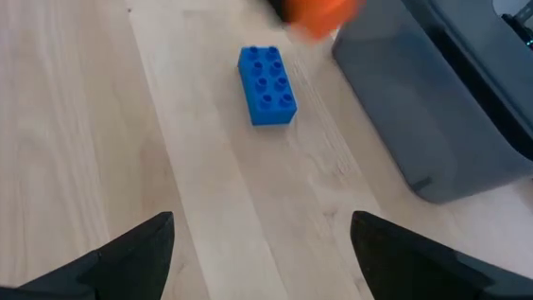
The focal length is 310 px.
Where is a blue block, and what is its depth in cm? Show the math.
Location: (266, 86)
Edges: (257, 46), (277, 125)
Size in the image = √((277 - 257)² + (125 - 46)²) = 81 px
Actual size ≈ 6.5 cm
Distance = focal length × actual size / size in the image = 310 × 6.5 / 81 = 24.9 cm
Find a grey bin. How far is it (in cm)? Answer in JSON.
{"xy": [439, 103], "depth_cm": 19.5}
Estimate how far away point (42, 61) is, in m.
0.231
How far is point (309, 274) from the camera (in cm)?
19.7
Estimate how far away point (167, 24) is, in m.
0.271
